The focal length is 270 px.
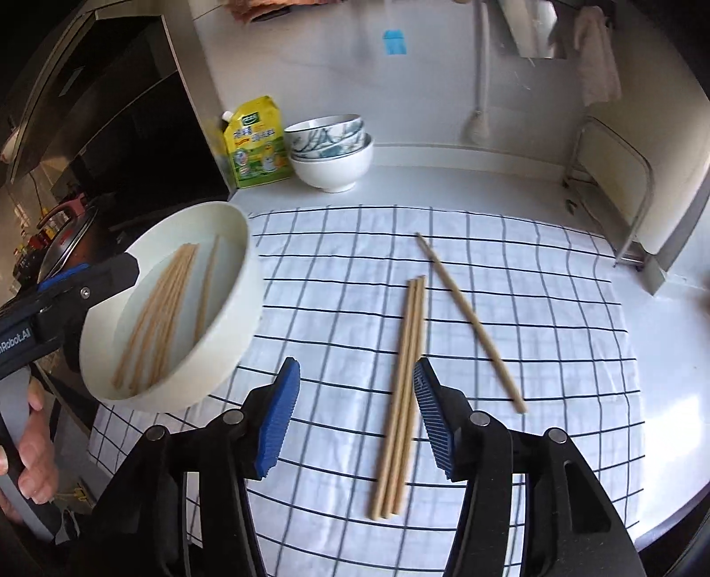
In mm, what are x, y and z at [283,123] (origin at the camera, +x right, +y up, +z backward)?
(-135, 330, -410)

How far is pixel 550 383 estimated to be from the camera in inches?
7.94

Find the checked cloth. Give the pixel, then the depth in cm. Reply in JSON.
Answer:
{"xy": [554, 311], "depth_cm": 24.1}

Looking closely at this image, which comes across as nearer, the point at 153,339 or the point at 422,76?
the point at 153,339

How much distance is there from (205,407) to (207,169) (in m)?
0.429

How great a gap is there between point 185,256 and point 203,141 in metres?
0.225

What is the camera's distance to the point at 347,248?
331 mm

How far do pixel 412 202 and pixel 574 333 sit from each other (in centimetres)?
28.3

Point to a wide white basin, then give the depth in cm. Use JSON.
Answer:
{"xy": [242, 284], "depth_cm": 22.0}

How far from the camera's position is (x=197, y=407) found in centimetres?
23.5

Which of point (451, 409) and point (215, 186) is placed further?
point (215, 186)

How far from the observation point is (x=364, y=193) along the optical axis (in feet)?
1.341

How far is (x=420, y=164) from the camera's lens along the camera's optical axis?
1.442 ft

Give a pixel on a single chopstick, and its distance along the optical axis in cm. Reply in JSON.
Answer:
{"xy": [471, 320], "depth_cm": 25.3}

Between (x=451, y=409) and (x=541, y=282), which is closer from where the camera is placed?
(x=451, y=409)

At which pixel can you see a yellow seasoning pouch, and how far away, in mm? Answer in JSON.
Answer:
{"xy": [255, 141], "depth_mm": 429}

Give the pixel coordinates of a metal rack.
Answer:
(650, 185)

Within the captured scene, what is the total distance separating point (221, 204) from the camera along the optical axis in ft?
0.998

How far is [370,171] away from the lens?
1.471 feet

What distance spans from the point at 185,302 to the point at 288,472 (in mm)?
232

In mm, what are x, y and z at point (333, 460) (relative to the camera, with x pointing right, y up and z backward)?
(-19, -129, -197)

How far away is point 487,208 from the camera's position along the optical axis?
14.02 inches
